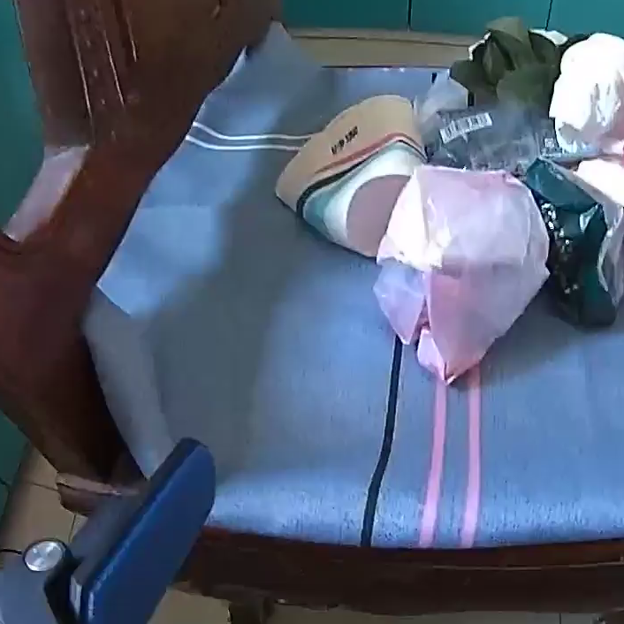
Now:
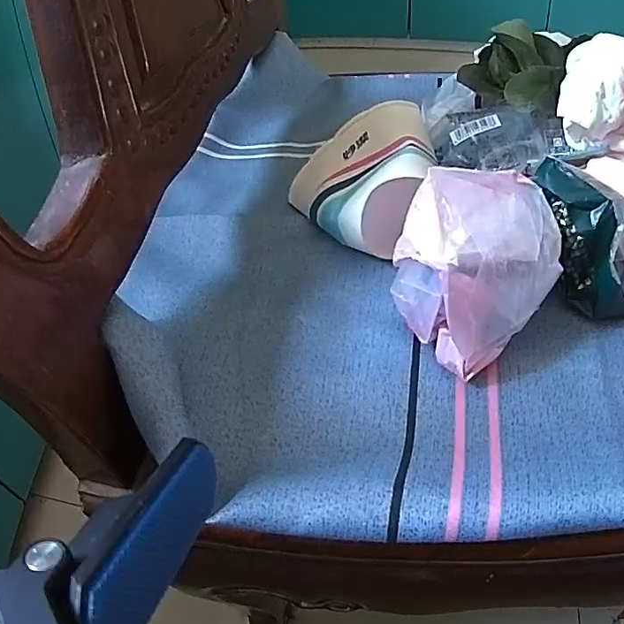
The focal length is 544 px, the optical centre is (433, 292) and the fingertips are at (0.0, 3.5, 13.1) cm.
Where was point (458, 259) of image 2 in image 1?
[442, 261]
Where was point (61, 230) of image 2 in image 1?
[42, 221]
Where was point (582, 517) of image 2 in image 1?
[560, 527]
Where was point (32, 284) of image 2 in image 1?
[10, 275]
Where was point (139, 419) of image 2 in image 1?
[116, 413]
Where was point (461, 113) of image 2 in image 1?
[453, 110]
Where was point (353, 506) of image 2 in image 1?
[327, 508]
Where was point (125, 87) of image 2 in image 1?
[111, 76]
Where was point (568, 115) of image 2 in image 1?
[561, 116]
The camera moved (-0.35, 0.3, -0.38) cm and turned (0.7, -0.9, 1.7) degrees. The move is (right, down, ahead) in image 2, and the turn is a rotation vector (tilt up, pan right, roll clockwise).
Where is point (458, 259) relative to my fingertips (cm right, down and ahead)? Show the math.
In image 1: (442, 261)
Lens distortion: small
With the camera's turn undone = (442, 261) rotated by (-0.7, 0.9, -1.7) degrees = (450, 267)
Parallax in x = 450 - 458 = -8 px, too small to triangulate
Estimated depth ≈ 21.4 cm
Right of the camera = (x - centre x) × depth / focal length = (458 - 433) × 21.4 / 544 = 1.0 cm
Down from the camera = (y - centre y) × depth / focal length = (259 - 292) × 21.4 / 544 = -1.3 cm
Offset = (right, down, depth) - fingertips = (1.0, -1.3, 21.4) - (0.0, 3.5, 13.1) = (1.0, -4.8, 8.3) cm
Would the fingertips close on that exact spot? no
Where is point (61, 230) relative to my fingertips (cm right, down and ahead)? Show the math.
In image 1: (42, 221)
Lens distortion: too large to triangulate
Estimated depth ≈ 16.1 cm
Right of the camera ≈ -13.4 cm
Down from the camera ≈ -2.2 cm
Offset = (right, down, depth) - fingertips = (-13.4, -2.2, 16.1) - (0.0, 3.5, 13.1) = (-13.4, -5.7, 3.0) cm
Would the fingertips close on that exact spot? no
